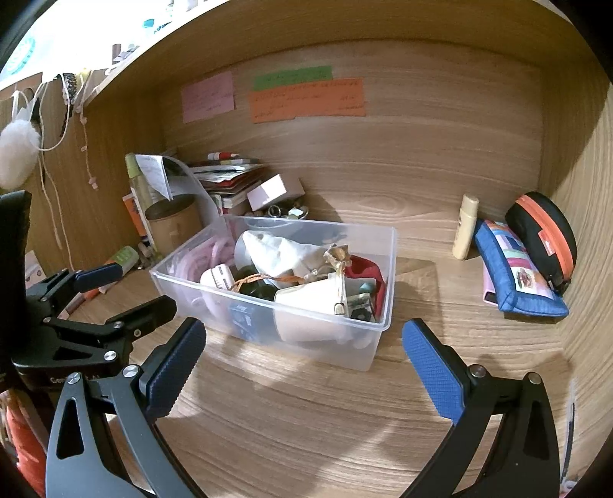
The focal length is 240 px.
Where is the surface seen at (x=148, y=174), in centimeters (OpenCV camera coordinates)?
(-26.0, -13.5, 32.2)

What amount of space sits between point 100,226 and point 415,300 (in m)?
0.568

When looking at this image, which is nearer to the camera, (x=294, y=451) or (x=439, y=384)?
(x=439, y=384)

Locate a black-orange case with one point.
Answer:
[544,234]

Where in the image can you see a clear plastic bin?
(355, 343)

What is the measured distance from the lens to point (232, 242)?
325mm

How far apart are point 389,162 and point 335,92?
0.472 ft

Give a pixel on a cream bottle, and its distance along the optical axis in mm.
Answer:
(466,226), 292 mm

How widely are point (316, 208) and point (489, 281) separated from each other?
318mm

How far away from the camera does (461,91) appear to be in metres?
0.231

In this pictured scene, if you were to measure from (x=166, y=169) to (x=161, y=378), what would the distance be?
0.379 metres

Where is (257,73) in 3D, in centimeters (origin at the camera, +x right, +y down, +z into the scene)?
(-8.1, -32.5, 32.6)

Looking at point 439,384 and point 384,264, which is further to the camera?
point 384,264

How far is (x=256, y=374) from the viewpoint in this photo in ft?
0.678

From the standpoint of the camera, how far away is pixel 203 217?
38.6 centimetres

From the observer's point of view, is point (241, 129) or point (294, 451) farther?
point (241, 129)

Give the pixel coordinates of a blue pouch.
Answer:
[519, 276]

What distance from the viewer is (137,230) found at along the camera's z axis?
43.8 cm

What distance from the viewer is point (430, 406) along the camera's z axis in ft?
0.502

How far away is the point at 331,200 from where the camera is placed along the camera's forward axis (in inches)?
16.33

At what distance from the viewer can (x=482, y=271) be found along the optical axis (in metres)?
0.291
